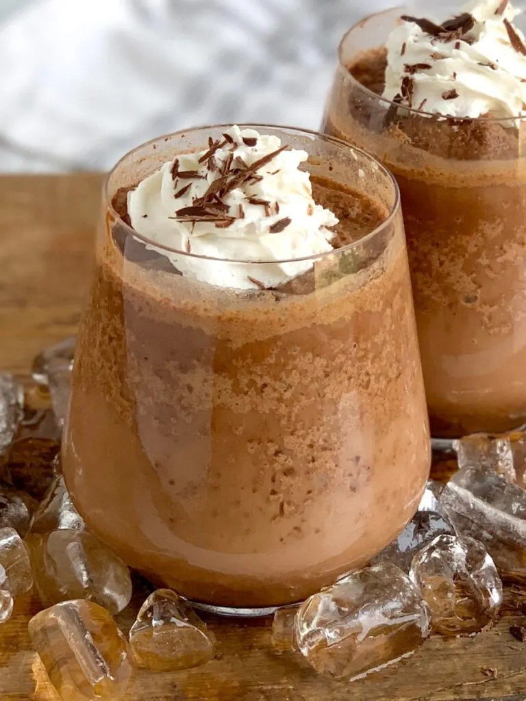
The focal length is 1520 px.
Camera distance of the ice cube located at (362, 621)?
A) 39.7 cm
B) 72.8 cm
A)
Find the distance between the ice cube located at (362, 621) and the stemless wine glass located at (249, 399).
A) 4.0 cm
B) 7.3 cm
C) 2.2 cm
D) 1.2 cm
B)
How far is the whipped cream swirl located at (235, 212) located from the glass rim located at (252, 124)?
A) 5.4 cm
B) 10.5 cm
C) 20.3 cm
A)
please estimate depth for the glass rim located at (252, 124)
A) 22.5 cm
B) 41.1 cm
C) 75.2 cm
B)
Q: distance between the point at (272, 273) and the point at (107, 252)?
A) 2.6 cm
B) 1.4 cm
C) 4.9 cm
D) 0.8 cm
C)
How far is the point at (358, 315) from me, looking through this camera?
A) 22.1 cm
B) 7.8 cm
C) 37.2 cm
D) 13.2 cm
C)
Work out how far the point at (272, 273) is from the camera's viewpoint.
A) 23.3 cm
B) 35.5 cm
B)
